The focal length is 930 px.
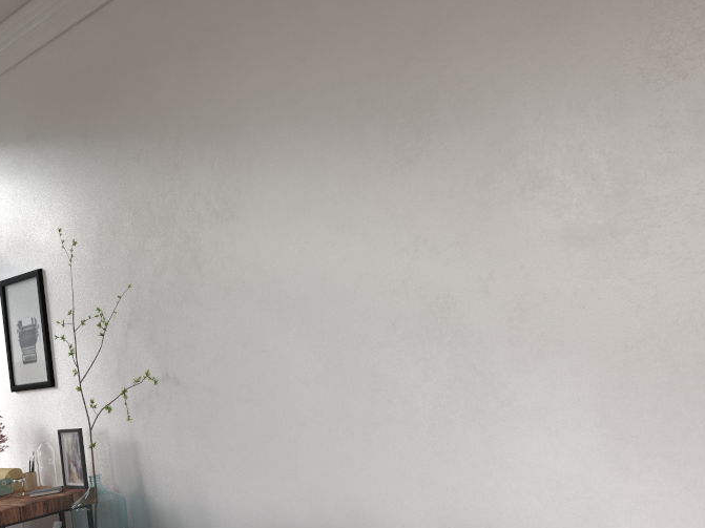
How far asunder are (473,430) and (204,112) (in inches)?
92.0

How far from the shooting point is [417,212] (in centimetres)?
398

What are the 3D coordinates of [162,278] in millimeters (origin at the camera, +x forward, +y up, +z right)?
(5421, -84, -1095)

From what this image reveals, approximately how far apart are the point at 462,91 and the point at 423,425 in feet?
4.69

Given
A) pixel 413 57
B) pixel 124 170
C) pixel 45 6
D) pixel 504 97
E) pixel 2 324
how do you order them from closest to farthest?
pixel 504 97 → pixel 413 57 → pixel 124 170 → pixel 45 6 → pixel 2 324

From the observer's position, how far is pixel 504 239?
3.66m

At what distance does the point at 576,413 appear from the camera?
346 centimetres

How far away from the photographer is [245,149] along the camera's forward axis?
4816 millimetres

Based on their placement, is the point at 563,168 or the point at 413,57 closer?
the point at 563,168

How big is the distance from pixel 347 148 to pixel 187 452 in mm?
2117

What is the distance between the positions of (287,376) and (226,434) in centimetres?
64

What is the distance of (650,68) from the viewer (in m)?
3.18

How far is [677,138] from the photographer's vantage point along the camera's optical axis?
3123mm

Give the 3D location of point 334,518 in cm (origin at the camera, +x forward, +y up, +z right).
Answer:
(446, -121, -8)

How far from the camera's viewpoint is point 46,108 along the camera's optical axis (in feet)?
20.8

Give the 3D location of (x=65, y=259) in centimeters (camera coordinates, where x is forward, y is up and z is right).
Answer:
(624, 3, -189)

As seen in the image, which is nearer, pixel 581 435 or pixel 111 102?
pixel 581 435

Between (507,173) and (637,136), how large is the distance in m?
0.57

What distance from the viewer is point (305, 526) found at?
4618 millimetres

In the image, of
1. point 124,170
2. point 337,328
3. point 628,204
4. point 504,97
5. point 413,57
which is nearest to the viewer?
point 628,204

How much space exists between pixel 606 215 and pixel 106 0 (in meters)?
3.65

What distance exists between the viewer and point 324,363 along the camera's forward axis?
446 centimetres
